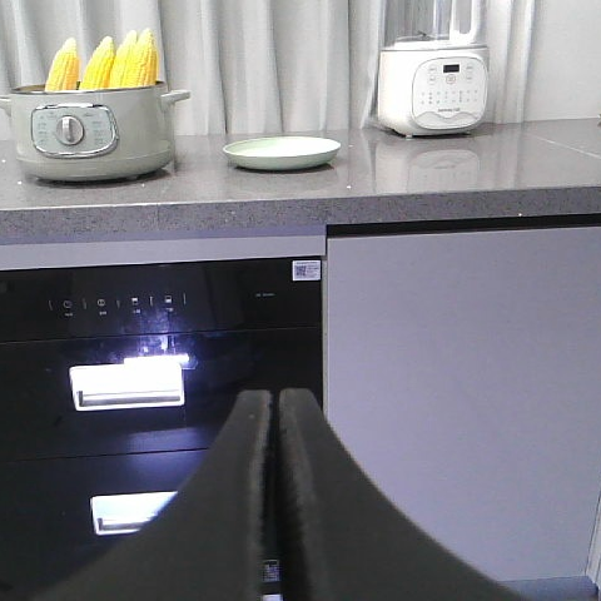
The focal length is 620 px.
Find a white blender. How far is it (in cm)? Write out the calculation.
Position in the image: (433, 65)
Endpoints: (380, 68), (486, 68)
Size in pixels = 486 - 380 = 106 px
Physical size ~ 21.4 cm
Distance from the camera = focal length * physical size / size in pixels = 620 * 21.4 / 106 = 125.2 cm
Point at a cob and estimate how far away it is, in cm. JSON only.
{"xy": [64, 74], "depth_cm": 102.1}
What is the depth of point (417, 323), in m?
0.924
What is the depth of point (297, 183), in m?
0.918
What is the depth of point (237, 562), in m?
0.064
